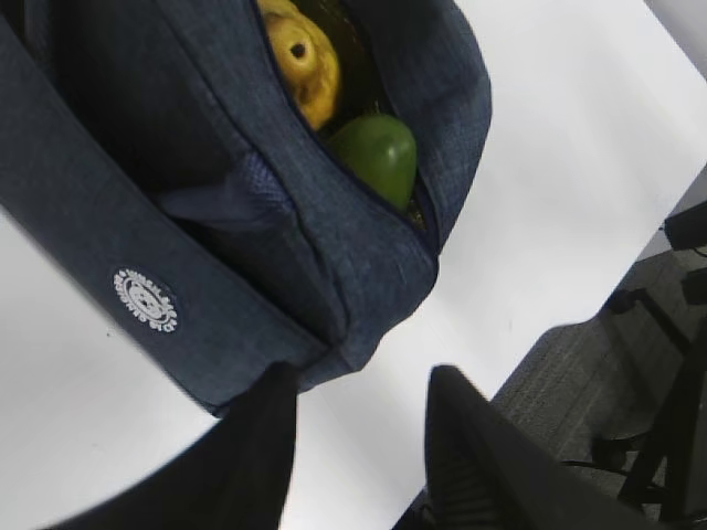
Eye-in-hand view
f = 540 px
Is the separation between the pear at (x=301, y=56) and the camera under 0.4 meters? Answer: yes
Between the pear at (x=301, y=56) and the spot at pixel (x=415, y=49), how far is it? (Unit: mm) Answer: 45
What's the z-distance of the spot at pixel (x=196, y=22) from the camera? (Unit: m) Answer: 0.145
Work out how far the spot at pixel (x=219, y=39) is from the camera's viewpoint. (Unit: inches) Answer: 5.8
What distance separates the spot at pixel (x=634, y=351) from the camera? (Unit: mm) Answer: 1272
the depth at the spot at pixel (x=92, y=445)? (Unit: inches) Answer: 10.7
